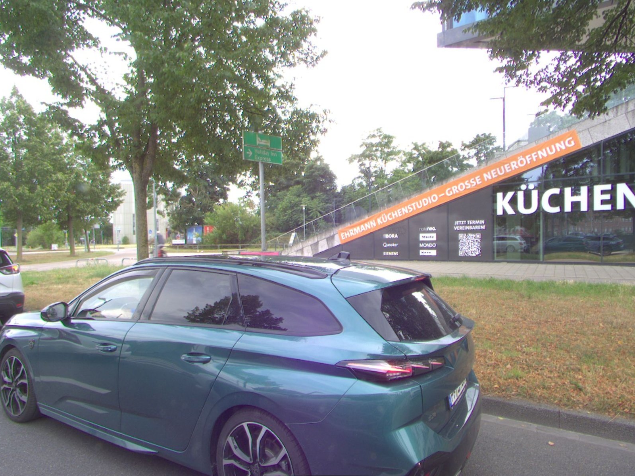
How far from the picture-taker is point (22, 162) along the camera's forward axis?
2911cm

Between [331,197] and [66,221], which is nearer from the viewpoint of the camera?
[66,221]

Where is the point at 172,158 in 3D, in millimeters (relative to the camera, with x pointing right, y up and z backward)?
(-3538, 1883, -9653)

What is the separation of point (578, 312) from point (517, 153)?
11456 mm

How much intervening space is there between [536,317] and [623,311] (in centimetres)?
187

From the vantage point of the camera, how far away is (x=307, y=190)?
57.8 metres

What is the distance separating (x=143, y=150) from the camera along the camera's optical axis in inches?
339

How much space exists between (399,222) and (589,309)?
42.2 feet

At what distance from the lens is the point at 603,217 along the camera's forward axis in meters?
14.8

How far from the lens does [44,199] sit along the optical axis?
27.0m

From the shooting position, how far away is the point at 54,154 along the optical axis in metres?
29.3

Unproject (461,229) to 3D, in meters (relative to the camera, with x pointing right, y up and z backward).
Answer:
(6.72, 0.38, -18.07)

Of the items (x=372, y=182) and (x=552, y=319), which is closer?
(x=552, y=319)

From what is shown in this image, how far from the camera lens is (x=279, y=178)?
9193 millimetres

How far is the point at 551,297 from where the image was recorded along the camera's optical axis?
27.5ft

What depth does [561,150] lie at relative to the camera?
1565 cm

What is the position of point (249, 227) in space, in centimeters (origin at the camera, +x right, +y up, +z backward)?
(-953, 144, -5455)

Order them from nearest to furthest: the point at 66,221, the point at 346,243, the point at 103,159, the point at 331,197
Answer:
1. the point at 103,159
2. the point at 346,243
3. the point at 66,221
4. the point at 331,197

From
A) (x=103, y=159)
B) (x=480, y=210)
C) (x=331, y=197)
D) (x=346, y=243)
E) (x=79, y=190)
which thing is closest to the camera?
(x=103, y=159)

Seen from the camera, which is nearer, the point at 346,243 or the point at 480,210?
the point at 480,210

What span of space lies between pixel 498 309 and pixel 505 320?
939 mm

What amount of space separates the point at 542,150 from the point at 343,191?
3860cm

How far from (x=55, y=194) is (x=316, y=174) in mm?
30347
